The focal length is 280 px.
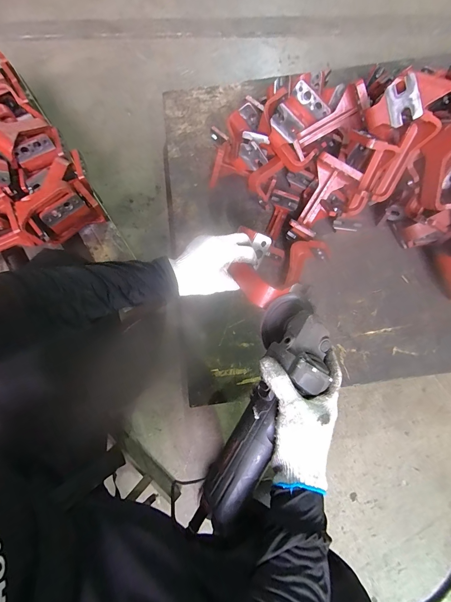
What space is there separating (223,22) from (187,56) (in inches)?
8.11

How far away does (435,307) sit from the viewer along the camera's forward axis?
696mm

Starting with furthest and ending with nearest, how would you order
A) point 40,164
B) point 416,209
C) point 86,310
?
point 40,164 → point 416,209 → point 86,310

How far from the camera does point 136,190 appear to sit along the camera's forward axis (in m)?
0.96

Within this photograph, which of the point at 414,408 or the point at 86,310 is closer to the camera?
the point at 86,310

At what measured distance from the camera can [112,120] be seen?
3.534 ft

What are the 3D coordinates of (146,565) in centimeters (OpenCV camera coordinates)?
(-9.3, 31.0, 33.0)

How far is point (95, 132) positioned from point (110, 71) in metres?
0.34

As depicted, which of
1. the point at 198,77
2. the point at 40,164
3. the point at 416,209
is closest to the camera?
the point at 416,209

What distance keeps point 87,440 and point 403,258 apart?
3.011 ft

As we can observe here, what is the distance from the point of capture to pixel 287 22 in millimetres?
1186

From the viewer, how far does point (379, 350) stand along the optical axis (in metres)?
0.67

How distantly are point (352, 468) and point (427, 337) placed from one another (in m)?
0.37

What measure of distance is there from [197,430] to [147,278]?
0.51 metres

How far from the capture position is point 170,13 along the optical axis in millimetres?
1203

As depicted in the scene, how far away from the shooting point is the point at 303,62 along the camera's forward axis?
3.704 ft

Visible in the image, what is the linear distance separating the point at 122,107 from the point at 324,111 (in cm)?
82.1

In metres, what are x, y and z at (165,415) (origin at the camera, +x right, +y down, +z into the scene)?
(-0.163, 0.308, 0.760)

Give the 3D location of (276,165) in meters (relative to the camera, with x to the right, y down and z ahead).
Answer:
(0.132, -0.347, 0.720)

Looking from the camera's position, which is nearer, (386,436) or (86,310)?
(86,310)

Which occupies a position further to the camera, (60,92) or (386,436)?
(60,92)

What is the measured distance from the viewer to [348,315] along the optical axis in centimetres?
70.4

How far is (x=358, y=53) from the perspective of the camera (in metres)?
1.14
